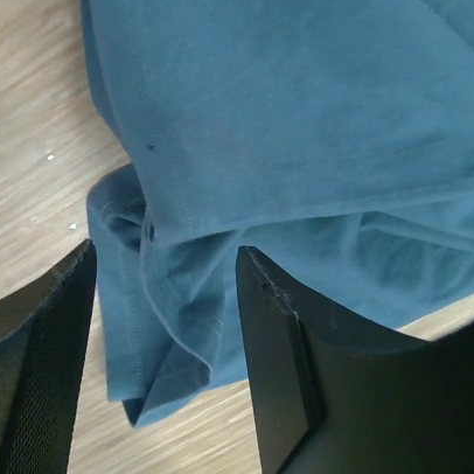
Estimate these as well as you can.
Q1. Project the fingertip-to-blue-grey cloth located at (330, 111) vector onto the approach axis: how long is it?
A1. around 3.2 inches

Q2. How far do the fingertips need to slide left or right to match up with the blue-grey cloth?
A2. 2.9 inches right

